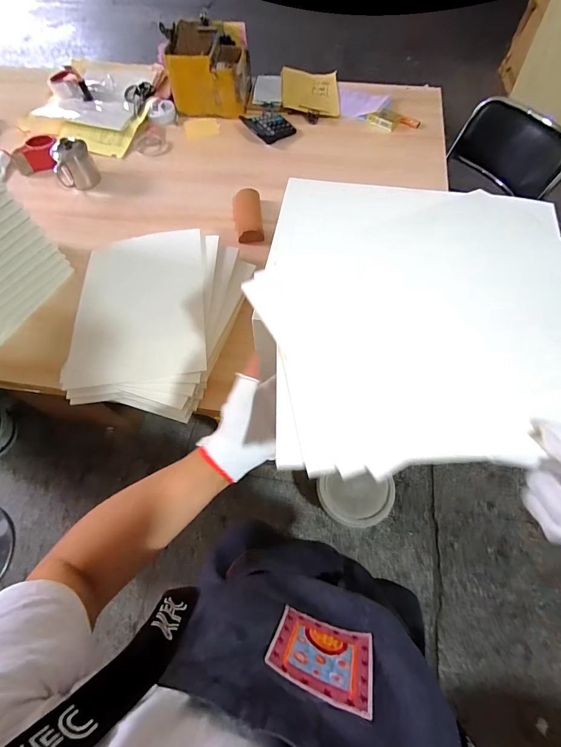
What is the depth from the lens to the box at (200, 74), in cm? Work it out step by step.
Edges: (205, 18), (205, 117)
True span across the line of sight ≈ 31.4 cm
Span in pixels = 117 − 18 = 99 px
Focal length ≈ 360 px
Distance = focal length × true span / span in pixels = 360 × 31.4 / 99 = 114.2 cm
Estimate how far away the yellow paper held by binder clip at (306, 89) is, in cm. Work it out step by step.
Edges: (281, 92), (338, 92)
True span across the line of sight ≈ 19.1 cm
Span in pixels = 338 − 281 = 57 px
Distance = focal length × true span / span in pixels = 360 × 19.1 / 57 = 120.6 cm
